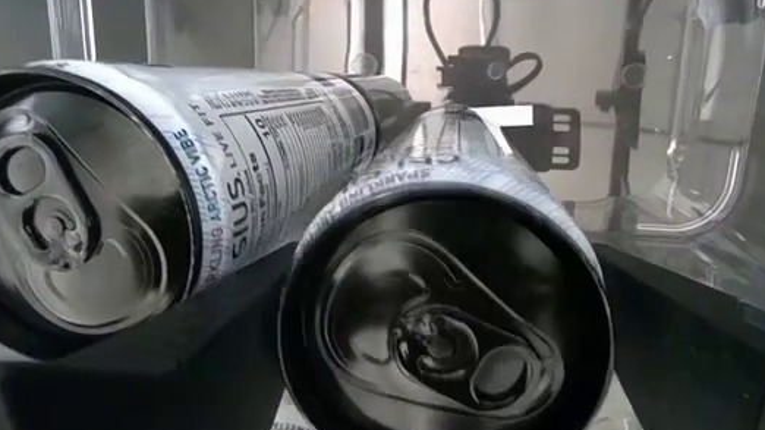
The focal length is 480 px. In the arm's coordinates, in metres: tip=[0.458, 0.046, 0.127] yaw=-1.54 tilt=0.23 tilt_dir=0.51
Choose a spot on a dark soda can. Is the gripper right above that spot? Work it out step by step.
Dark soda can: pixel (444, 308)
Spot straight below the gripper: (457, 263)
Gap right in the picture ≈ -0.001 m
Gap up in the picture ≈ 0.004 m
Picture right, in the arm's axes = (cos(yaw), sin(yaw)) = (cos(-1.54), sin(-1.54)) = (0.031, -1.000)
Picture up, in the arm's axes = (-sin(yaw), cos(yaw)) = (1.000, 0.031)
Move = gap right · picture right + gap up · picture up = -0.001 · (0.031, -1.000) + 0.004 · (1.000, 0.031) = (0.004, 0.001) m
Target = tip + move = (0.458, 0.046) + (0.004, 0.001) = (0.462, 0.047) m
Distance to move = √(0.004² + 0.001²) = 0.004 m
Lined up (within 0.02 m)? 0.004 < 0.02, so yes
